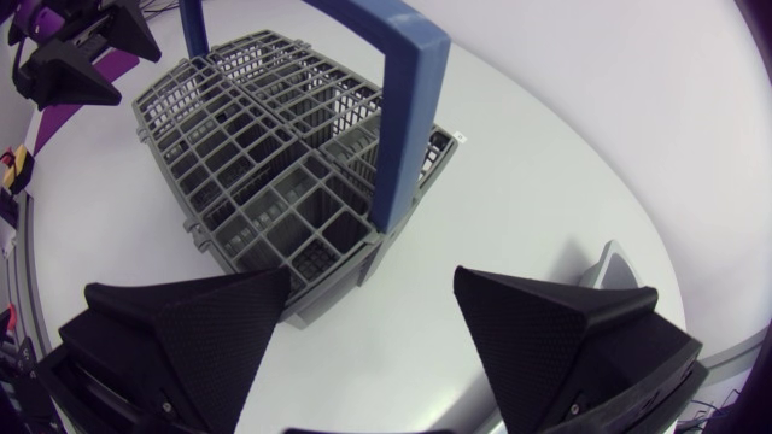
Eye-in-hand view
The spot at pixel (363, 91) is 11.7 centimetres above the tabletop.
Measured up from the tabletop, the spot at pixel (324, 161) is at 12.3 centimetres.
